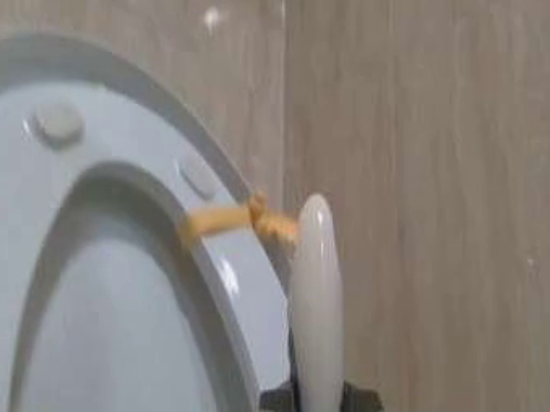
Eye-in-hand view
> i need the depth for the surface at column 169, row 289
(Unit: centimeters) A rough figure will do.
47 centimeters from the camera.
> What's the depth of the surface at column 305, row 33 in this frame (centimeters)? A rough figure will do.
Looks like 106 centimeters.
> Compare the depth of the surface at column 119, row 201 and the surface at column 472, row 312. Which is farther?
The farther one is the surface at column 472, row 312.
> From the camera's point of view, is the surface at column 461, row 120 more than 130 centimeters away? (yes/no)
No
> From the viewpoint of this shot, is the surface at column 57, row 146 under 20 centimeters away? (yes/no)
No
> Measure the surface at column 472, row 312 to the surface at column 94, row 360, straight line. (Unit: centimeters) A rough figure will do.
My estimate is 48 centimeters.
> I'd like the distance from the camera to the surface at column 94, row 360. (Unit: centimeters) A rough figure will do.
The depth is 41 centimeters.
